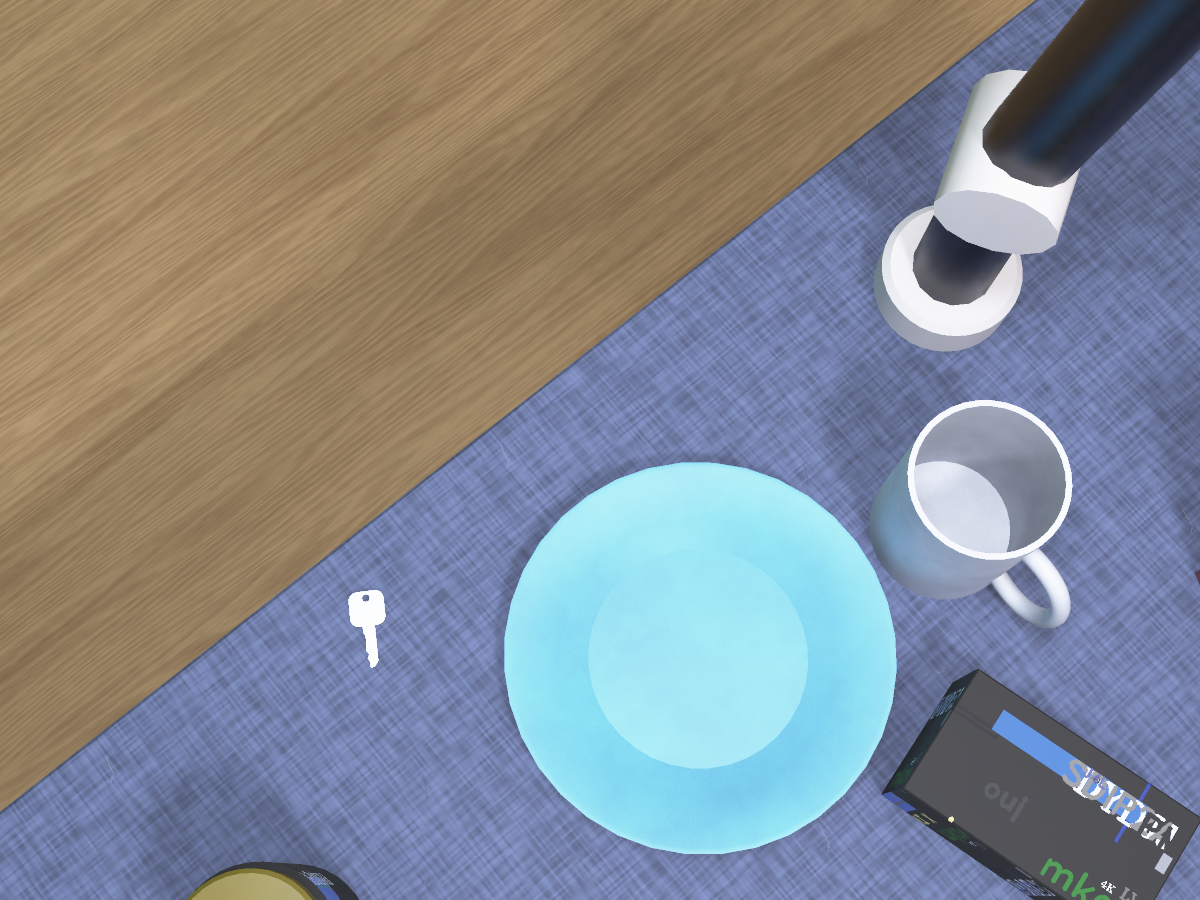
Input: Is the key near (368, 619) nearer than 40 cm to the camera or not? Return a boolean.
Output: False
Input: The surface at (635, 233) and the plate near (700, 658): distance?
Output: 88.6 cm
Input: Give me the depth of the plate near (700, 658).
Output: 86.9 cm
